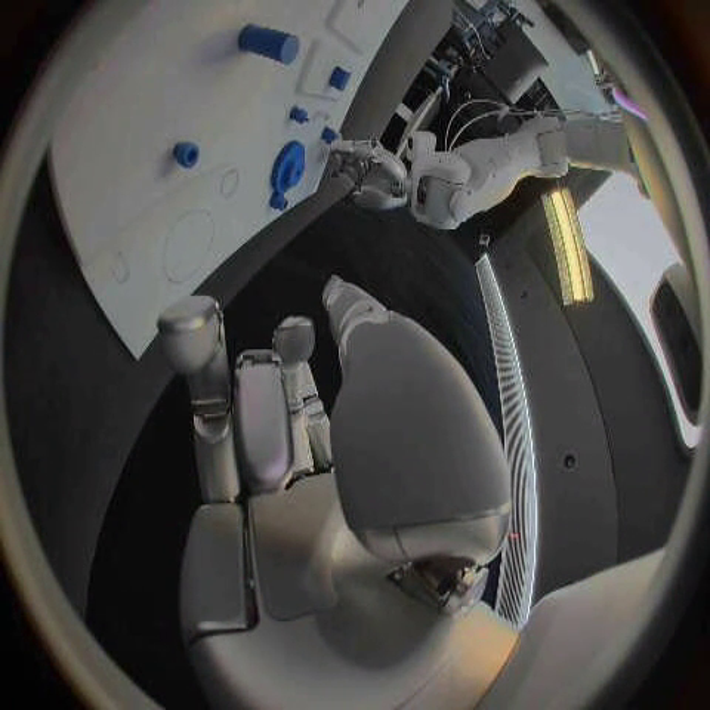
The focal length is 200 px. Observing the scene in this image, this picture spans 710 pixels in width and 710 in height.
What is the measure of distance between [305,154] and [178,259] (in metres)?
0.22

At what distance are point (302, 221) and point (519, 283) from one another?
242.3 centimetres

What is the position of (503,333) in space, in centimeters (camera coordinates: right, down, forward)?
(148.8, -16.7, 158.1)

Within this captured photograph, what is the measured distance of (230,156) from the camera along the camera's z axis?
0.406 feet

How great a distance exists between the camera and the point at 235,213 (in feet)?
0.60

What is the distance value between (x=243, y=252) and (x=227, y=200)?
110 mm

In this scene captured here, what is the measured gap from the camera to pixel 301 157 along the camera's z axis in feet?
0.68

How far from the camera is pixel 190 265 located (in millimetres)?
156

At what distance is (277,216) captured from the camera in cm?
28.1

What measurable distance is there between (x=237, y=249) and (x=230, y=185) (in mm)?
101

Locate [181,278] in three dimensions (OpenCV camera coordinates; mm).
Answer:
(-169, -61, 151)

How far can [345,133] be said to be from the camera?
0.31 meters

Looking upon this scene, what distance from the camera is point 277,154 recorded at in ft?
0.60

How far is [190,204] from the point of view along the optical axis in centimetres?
11.5

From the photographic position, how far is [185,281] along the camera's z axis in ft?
0.53

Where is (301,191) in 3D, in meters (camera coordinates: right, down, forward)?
(-0.087, -0.235, 0.304)
